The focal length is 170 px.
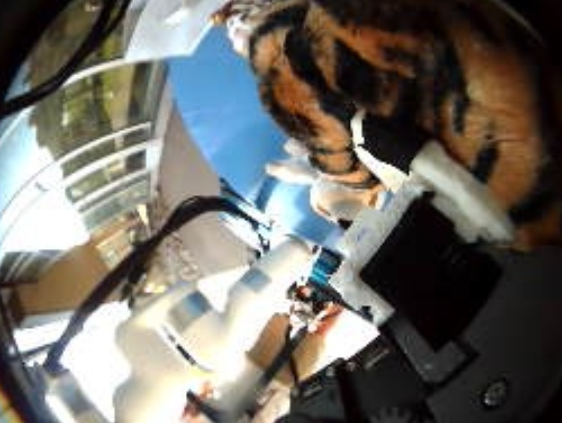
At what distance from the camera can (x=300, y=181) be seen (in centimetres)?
20.2

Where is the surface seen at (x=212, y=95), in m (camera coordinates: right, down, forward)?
(-0.147, -0.248, 0.312)

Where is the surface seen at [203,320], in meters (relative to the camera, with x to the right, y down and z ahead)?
(-0.139, 0.189, 0.251)

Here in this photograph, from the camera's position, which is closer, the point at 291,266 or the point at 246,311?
the point at 246,311

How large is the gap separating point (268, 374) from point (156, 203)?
5.226 meters

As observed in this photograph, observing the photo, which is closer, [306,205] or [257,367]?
[306,205]

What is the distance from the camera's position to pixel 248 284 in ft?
1.020

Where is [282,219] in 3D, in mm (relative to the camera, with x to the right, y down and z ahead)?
(2, 16, 352)

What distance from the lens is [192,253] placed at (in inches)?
158.39

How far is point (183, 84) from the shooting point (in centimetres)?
35.3

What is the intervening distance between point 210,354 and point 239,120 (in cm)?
42.2

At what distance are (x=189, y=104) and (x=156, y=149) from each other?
2.861 m

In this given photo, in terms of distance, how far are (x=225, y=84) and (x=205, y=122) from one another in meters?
0.117

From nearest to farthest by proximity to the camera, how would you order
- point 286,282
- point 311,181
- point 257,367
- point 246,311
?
point 311,181, point 246,311, point 286,282, point 257,367

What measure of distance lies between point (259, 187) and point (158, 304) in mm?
299

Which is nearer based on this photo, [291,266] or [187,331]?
[187,331]

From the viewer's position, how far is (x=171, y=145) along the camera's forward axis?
2.216 metres

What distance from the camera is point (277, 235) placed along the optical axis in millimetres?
443

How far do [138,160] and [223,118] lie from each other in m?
3.264

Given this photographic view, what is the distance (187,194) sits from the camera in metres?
2.562

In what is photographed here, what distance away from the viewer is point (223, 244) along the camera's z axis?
2474 millimetres

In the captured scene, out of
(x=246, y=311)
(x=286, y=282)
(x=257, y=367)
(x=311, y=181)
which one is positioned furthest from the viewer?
(x=257, y=367)

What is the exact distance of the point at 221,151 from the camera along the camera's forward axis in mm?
375
